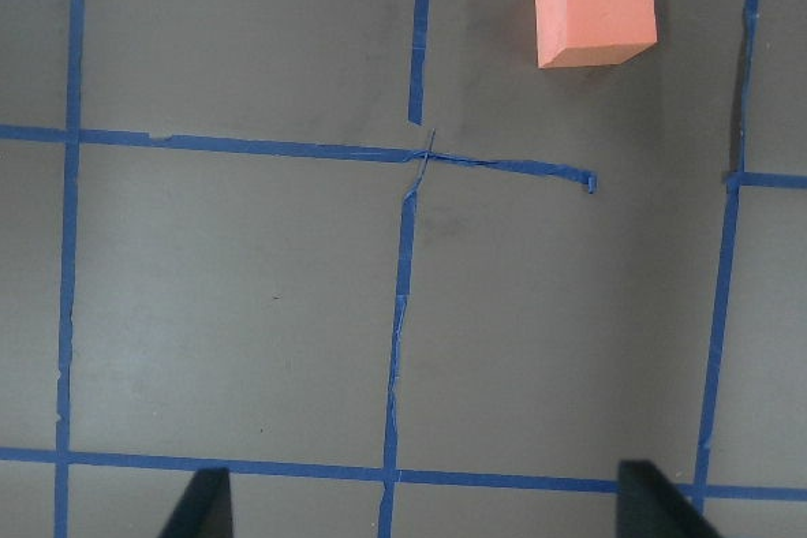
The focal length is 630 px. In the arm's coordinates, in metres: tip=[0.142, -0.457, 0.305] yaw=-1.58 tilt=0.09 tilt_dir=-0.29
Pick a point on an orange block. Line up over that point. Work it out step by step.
Orange block: at (596, 3)
Where the gripper would land: (382, 323)
Error right in the image: about 0.136 m
Error up in the image: about 0.206 m
Image right, in the arm's axes = (cos(yaw), sin(yaw)) = (cos(-1.58), sin(-1.58)) = (-0.009, -1.000)
Image up, in the arm's axes = (-sin(yaw), cos(yaw)) = (1.000, -0.009)
Move = error right * image right + error up * image up = 0.136 * (-0.009, -1.000) + 0.206 * (1.000, -0.009) = (0.205, -0.138) m
Goal = tip + move = (0.142, -0.457) + (0.205, -0.138) = (0.347, -0.595) m
Length of the move = sqrt(0.205^2 + (-0.138)^2) = 0.247 m
Lined up already (within 0.02 m)? 0.247 >= 0.02, so no
